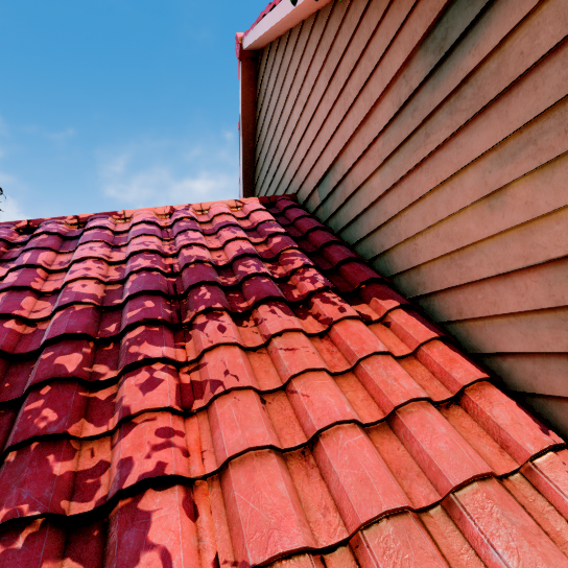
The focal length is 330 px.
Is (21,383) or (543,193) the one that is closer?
(543,193)

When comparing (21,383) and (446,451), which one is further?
(21,383)

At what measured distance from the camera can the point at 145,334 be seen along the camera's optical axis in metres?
2.43

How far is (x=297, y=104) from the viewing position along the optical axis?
4.66 meters

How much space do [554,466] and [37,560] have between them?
243cm

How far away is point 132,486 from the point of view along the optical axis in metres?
1.54

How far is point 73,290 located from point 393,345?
272 cm

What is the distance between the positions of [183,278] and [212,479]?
1976 millimetres

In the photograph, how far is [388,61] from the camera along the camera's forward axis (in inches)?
111

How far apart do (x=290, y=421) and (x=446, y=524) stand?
2.90 ft

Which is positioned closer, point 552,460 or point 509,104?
point 552,460

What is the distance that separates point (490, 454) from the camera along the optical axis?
5.96 ft

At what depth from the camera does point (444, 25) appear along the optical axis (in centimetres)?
228

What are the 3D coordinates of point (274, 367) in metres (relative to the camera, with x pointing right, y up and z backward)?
(-0.07, -0.58, -2.31)

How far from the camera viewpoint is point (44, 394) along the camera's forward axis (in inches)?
77.8

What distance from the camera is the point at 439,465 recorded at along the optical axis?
5.53 feet

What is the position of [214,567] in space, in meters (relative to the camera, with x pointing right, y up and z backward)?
(-0.29, -1.19, -1.35)

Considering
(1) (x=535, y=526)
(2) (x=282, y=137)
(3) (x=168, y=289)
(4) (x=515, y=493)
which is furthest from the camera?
(2) (x=282, y=137)

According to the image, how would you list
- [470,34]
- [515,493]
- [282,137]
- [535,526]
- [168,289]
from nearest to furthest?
[535,526]
[515,493]
[470,34]
[168,289]
[282,137]

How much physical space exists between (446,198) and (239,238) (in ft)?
7.16

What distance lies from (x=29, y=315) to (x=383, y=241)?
3.17 metres

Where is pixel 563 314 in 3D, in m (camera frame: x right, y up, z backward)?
(1.51, -0.17, -1.84)

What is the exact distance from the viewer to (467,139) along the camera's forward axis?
2.24 metres
